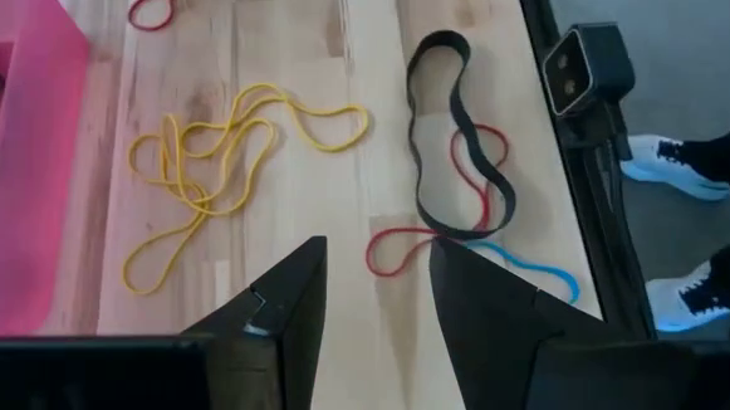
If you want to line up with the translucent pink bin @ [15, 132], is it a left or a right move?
Left.

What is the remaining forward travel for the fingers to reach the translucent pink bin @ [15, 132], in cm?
Approximately 14.3 cm.

